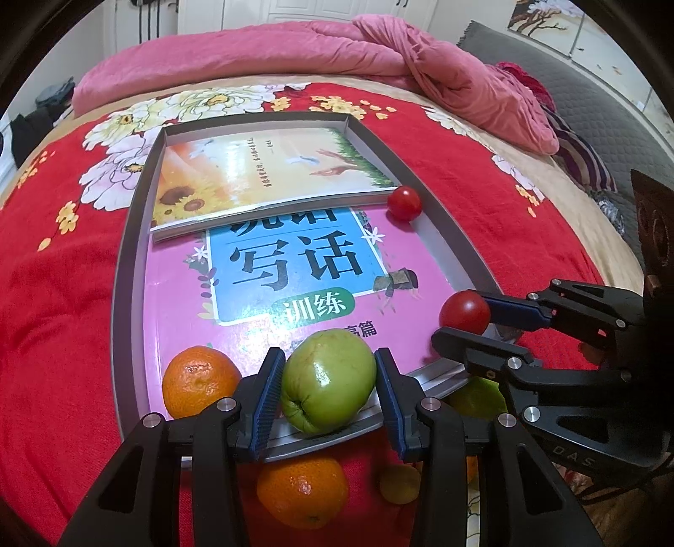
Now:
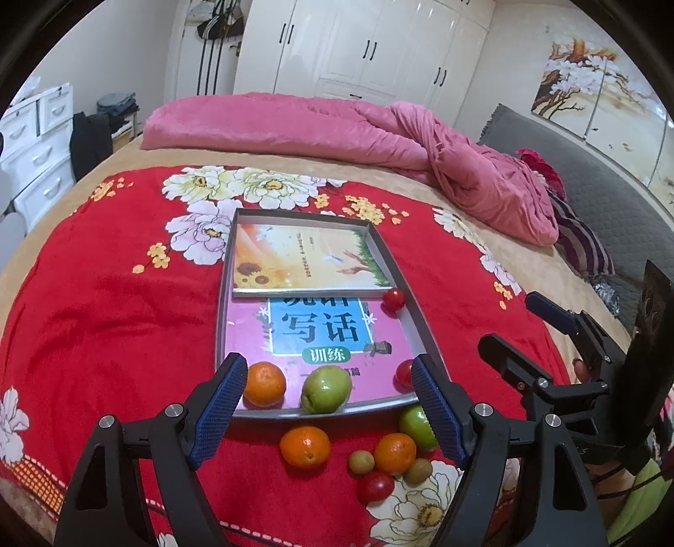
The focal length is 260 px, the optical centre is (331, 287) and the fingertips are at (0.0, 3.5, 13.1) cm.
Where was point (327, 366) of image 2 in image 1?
[323, 333]
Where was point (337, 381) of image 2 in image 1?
[351, 363]
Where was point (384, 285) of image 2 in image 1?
[386, 185]
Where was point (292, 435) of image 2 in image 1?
[278, 483]
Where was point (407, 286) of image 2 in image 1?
[421, 183]
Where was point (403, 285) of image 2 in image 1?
[413, 182]
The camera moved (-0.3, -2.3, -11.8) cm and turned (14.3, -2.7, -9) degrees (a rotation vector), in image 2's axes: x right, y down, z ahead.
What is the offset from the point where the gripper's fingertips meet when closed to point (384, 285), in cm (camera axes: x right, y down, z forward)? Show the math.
Same point in image 1: (386, 185)
Lens distortion: too large to triangulate
Estimated depth ≈ 34.4 cm
Right of the camera ≈ 7.1 cm
Down from the camera ≈ -0.4 cm
Offset = (right, down, depth) - fingertips = (7.1, -0.4, 34.4) - (0.0, 3.5, 13.1) = (7.1, -3.9, 21.3) cm
Between the fingers? no
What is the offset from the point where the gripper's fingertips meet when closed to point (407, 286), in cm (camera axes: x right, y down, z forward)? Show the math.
Same point in image 1: (421, 183)
Lens distortion: too large to triangulate
Estimated depth ≈ 33.1 cm
Right of the camera ≈ 9.9 cm
Down from the camera ≈ -0.2 cm
Offset = (right, down, depth) - fingertips = (9.9, -0.2, 33.1) - (0.0, 3.5, 13.1) = (9.9, -3.7, 20.0) cm
Between the fingers? no
